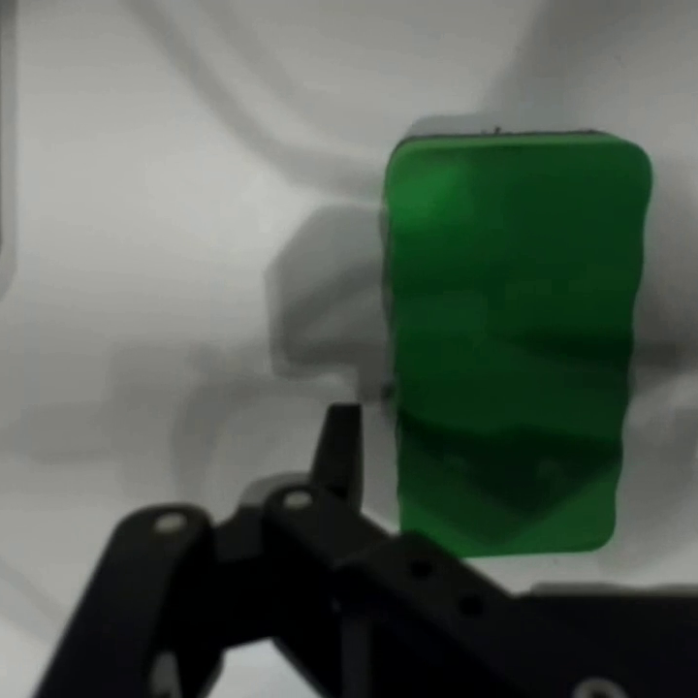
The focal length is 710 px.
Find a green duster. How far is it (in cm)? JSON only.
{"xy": [519, 320], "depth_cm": 15.7}
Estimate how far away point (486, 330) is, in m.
0.158
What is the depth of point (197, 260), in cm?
16.4
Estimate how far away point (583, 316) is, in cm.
15.8
